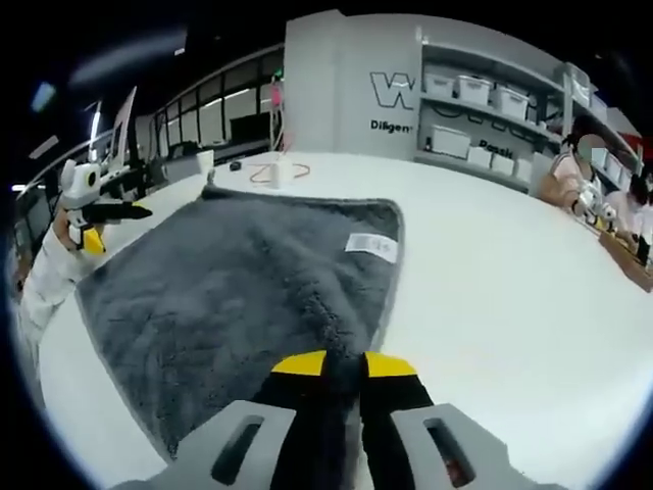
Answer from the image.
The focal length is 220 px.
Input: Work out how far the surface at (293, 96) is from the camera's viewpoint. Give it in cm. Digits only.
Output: 211.9
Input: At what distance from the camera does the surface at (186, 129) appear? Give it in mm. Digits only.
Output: 3463
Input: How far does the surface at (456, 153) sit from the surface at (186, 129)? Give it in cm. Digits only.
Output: 533.9
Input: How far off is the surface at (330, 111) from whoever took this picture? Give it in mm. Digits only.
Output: 2163
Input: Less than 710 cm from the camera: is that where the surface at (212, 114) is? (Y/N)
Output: Y
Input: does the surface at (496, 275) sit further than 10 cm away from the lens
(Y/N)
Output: Y
